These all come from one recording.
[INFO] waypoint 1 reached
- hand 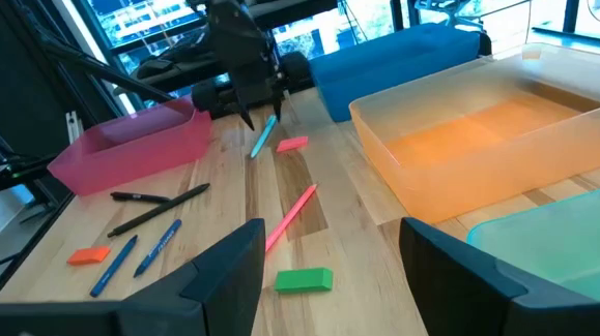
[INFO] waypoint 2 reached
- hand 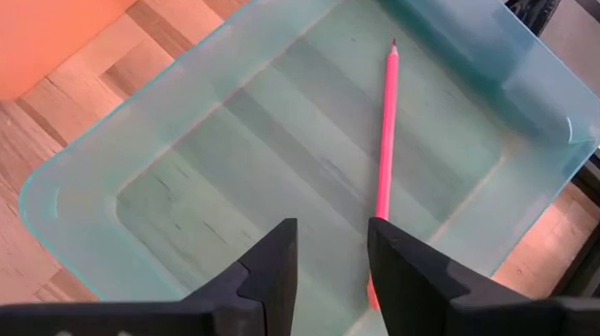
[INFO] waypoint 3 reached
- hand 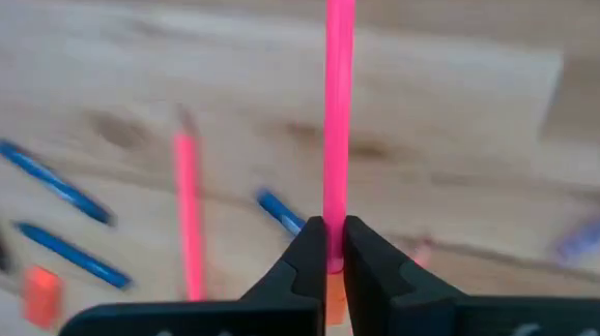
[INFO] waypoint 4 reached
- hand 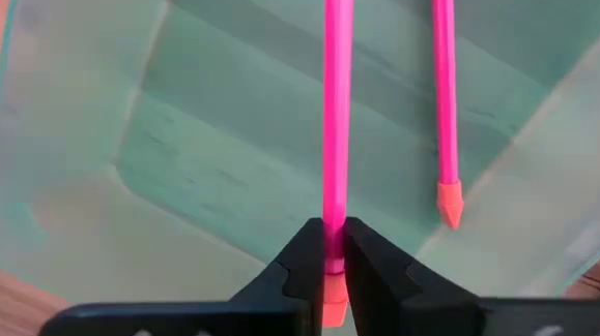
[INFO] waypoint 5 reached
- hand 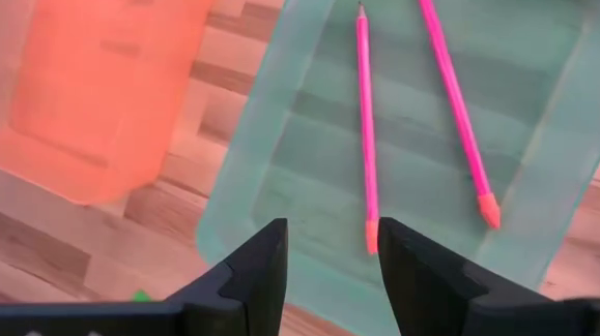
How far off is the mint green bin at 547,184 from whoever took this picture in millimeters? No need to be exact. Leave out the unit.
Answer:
228
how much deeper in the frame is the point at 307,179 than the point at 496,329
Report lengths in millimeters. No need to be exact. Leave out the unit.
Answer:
213
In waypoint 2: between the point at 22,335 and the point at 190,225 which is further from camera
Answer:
point at 190,225
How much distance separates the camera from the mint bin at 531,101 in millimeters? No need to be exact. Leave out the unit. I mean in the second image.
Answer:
223
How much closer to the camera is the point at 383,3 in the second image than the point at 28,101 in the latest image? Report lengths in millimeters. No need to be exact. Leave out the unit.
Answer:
64
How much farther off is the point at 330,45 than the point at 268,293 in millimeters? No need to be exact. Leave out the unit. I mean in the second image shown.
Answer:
185
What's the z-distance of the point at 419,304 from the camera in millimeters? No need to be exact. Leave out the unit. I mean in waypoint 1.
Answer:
91
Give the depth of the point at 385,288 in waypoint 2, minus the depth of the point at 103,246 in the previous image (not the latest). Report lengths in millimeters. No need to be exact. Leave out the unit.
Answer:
-118
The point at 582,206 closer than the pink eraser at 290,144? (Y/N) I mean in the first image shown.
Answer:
Y
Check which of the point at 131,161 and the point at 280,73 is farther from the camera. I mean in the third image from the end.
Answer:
point at 131,161
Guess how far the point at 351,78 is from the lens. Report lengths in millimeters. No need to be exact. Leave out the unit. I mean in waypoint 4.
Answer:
155
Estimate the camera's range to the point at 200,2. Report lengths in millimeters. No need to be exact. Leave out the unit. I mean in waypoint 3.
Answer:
155
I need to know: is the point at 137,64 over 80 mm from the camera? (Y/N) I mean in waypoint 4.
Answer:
Y
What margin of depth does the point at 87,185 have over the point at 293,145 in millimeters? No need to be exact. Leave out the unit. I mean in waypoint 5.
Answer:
40
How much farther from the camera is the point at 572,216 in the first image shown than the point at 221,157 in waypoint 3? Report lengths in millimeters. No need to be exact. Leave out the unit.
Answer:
28
